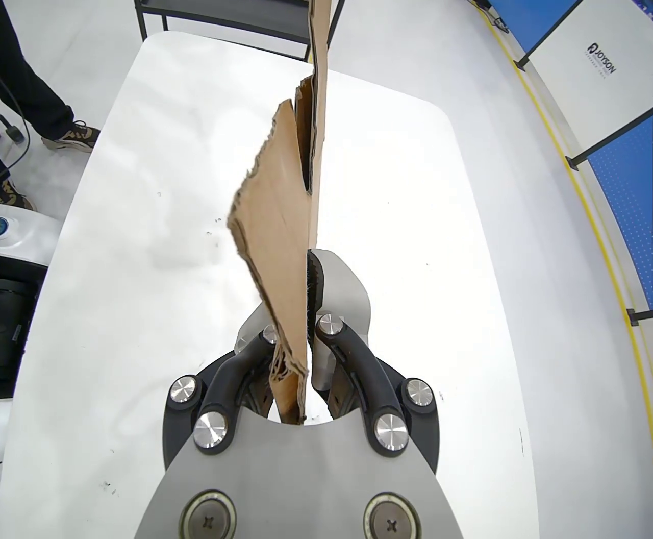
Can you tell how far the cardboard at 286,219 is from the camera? 7 cm
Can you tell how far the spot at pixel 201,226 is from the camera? 29 cm
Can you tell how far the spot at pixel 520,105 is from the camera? 206 cm
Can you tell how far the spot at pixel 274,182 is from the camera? 6 cm
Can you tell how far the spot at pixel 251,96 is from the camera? 38 cm
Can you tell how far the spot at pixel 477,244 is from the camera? 39 cm
